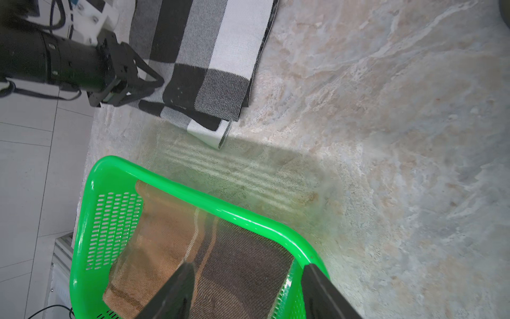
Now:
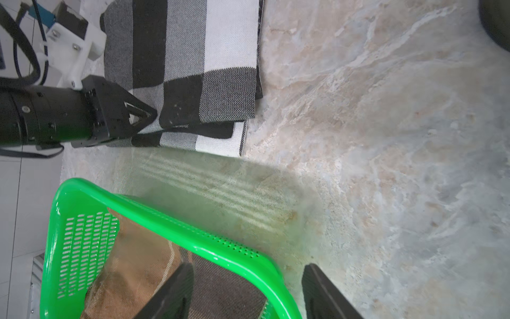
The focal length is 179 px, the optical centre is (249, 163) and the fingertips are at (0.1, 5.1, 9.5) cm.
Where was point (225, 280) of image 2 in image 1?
[247, 255]
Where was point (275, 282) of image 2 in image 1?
[304, 244]
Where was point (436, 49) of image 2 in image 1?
[457, 40]
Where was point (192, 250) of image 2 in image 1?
[224, 216]
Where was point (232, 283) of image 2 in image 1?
[254, 257]
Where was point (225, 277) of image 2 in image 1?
[247, 252]
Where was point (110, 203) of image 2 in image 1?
[144, 176]
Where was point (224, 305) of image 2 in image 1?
[246, 278]
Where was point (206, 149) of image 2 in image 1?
[229, 135]
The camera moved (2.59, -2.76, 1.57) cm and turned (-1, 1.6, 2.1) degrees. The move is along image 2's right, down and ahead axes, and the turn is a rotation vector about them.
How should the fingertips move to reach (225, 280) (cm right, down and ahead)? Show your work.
In image 1: (247, 255)
Lens distortion: small
With the camera's turn undone = (247, 255) rotated by (1, -1.6, -2.1) degrees = (245, 251)
Parallax in y = 251 − 280 = -29 px
Pixels from centre = 251 − 163 = 88 px
Depth = (focal length × move down − pixels from centre × move ahead) / parallax = (179 × (-2.76) − 88 × 1.57) / (-29) = (-494.04 − 138.16) / (-29) = -632.2 / (-29) = 21.8 cm
Right of the camera ≈ -3.0 cm
Down from the camera ≈ 13.3 cm
Offset = (right, down, depth) − fingertips = (-3.0, 13.3, 21.8) − (0.1, 5.1, 9.5) = (-3.1, 8.2, 12.3) cm
Would closing now pinch that exact spot? no
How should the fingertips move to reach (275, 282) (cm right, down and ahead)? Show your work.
In image 1: (304, 244)
Lens distortion: small
With the camera's turn undone = (304, 244) rotated by (1, -1.6, -2.1) degrees = (301, 238)
Parallax in y = 238 − 282 = -44 px
Pixels from centre = 238 − 163 = 75 px
Depth = (focal length × move down − pixels from centre × move ahead) / parallax = (179 × (-2.76) − 75 × 1.57) / (-44) = (-494.04 − 117.75) / (-44) = -611.79 / (-44) = 13.9 cm
Right of the camera ≈ 2.0 cm
Down from the camera ≈ 8.6 cm
Offset = (right, down, depth) − fingertips = (2.0, 8.6, 13.9) − (0.1, 5.1, 9.5) = (1.9, 3.5, 4.4) cm
Would closing now pinch that exact spot? no
